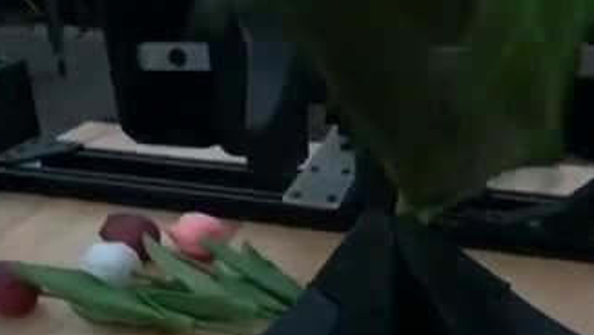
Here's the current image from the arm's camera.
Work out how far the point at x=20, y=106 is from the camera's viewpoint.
~228.2 cm
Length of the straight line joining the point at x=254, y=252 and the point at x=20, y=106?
~212.7 cm
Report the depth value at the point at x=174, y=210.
~52.5 cm
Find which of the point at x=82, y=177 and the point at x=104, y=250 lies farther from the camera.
the point at x=82, y=177
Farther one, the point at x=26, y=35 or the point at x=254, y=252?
the point at x=26, y=35
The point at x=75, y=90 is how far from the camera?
~334.6 cm
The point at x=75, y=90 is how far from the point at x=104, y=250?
~316.2 cm
